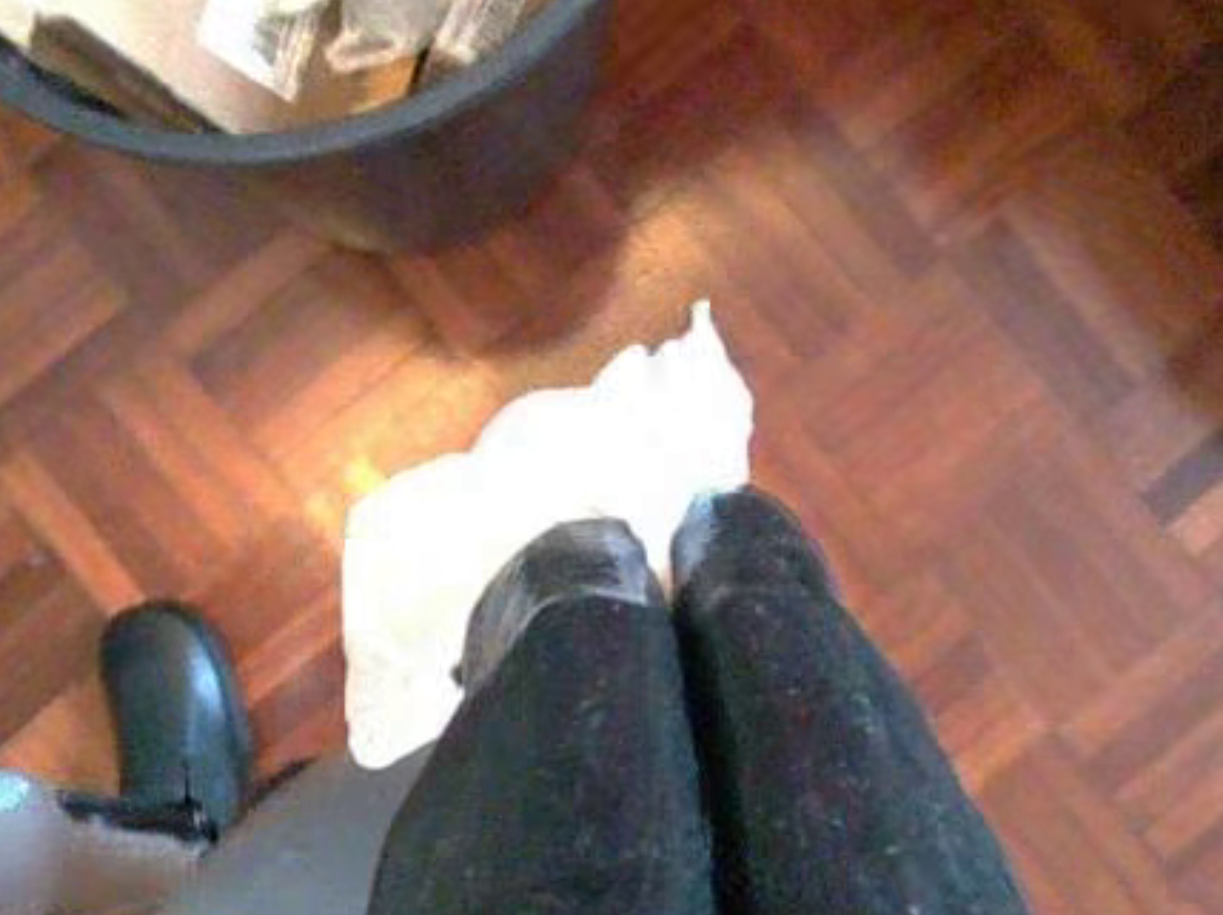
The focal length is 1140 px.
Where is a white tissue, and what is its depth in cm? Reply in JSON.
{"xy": [634, 443], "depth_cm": 10.9}
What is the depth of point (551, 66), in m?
0.402
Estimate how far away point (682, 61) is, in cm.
63.8
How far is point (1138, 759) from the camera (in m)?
0.643
